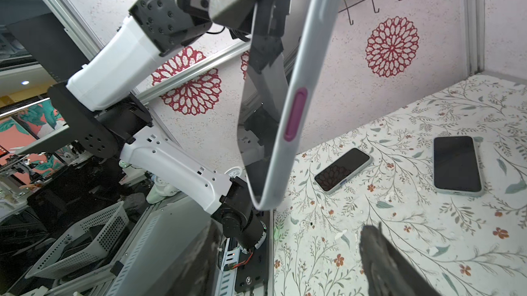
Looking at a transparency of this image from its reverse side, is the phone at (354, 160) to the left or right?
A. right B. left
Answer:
B
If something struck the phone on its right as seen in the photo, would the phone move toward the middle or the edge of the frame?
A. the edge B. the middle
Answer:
B
